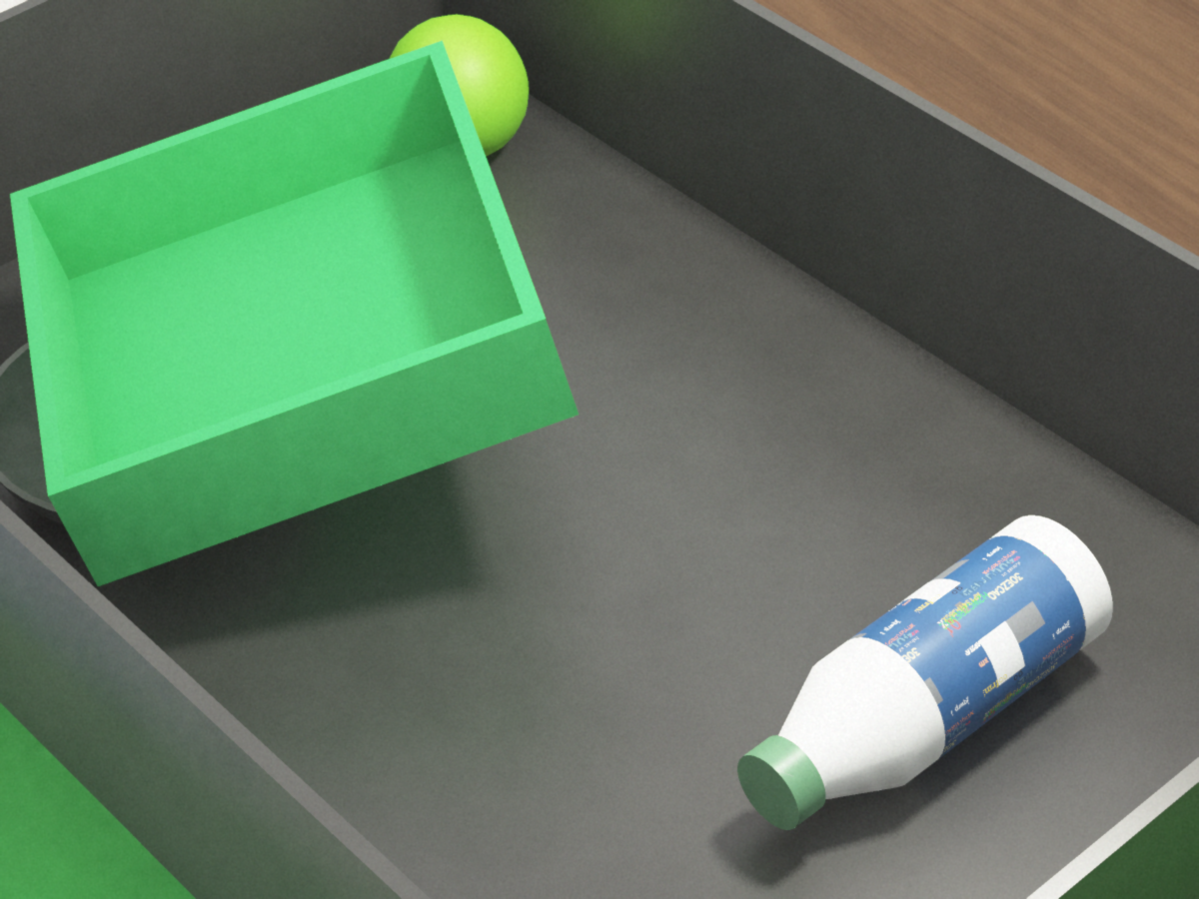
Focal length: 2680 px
1. quick q: point <1107, 634> under 70cm from the cam? Return a boolean.
false
2. Compute the depth of the bottle at <931, 671> in camera coordinates. Answer in a sentence.
That's 92.6cm.
3. Camera-to-point <772, 893> range? Answer in a sentence.
The depth is 91.8cm.
4. What's the depth to the tray at <274, 311>? Tell me briefly.
Maybe 106.0cm.
5. Estimate how far from the lens point <974, 491> is. Tell me briefly.
About 106.2cm from the camera.
6. Would you say point <546, 750> lies more than 60cm from where the camera is? Return a boolean.
true
